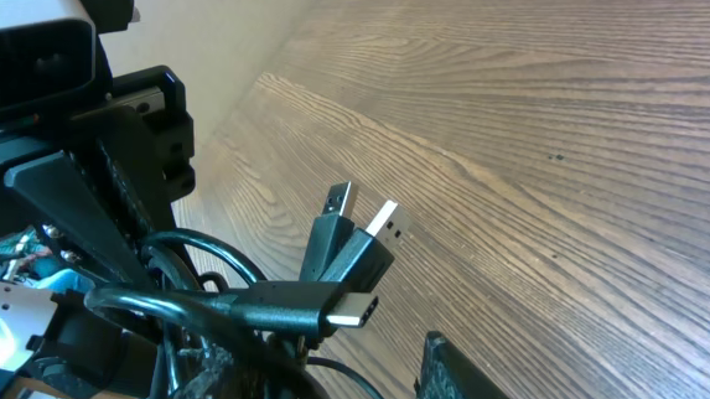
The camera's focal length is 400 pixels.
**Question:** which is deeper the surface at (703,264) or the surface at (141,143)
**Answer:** Farther: the surface at (703,264)

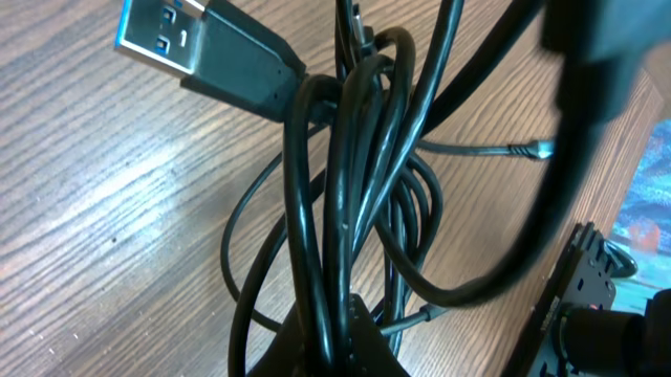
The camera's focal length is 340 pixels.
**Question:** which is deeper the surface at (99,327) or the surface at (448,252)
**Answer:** Farther: the surface at (448,252)

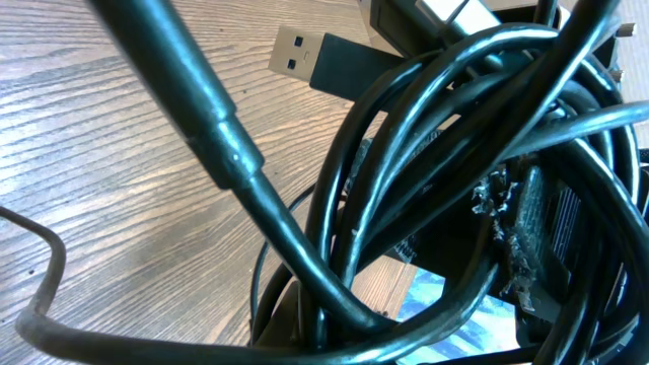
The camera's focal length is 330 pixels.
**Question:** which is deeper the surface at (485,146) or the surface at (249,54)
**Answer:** Farther: the surface at (249,54)

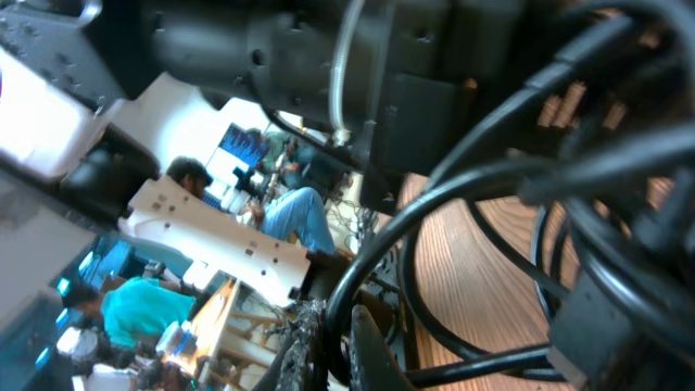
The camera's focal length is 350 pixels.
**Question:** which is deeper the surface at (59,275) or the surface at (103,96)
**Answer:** Farther: the surface at (59,275)

